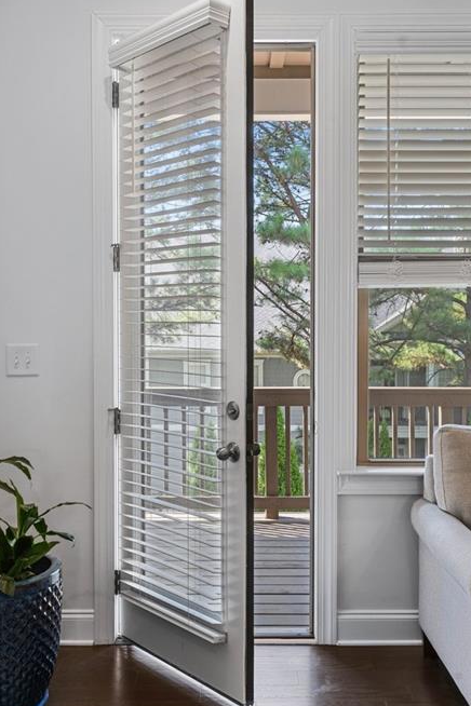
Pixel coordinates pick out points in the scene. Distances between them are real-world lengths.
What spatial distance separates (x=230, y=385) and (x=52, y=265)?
97 cm

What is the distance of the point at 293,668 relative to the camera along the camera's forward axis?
2.82 meters

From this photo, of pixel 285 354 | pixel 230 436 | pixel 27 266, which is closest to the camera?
pixel 230 436

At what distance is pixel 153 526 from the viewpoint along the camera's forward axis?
2.85m

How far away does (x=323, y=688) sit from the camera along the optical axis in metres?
2.66

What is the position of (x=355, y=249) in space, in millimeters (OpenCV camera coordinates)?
(483, -413, 2999)

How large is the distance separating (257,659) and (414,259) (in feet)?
5.57

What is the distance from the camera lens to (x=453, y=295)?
314 cm

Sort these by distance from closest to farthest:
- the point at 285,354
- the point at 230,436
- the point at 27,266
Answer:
the point at 230,436 < the point at 27,266 < the point at 285,354

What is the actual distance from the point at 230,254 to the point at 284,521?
9.40 feet

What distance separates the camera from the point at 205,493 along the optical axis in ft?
8.72

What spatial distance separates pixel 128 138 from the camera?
291 centimetres

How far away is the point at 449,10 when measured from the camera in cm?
294

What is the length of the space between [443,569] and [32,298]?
186cm

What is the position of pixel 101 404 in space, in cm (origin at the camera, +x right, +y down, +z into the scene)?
(-54, 20, 299)

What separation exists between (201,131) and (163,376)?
2.97ft

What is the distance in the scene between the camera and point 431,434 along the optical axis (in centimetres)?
334

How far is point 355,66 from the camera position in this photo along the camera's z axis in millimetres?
2957

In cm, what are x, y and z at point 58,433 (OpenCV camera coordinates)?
(-71, 32, 303)

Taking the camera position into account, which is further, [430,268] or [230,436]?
[430,268]

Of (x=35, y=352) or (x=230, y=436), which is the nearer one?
(x=230, y=436)

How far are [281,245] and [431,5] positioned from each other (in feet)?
7.09
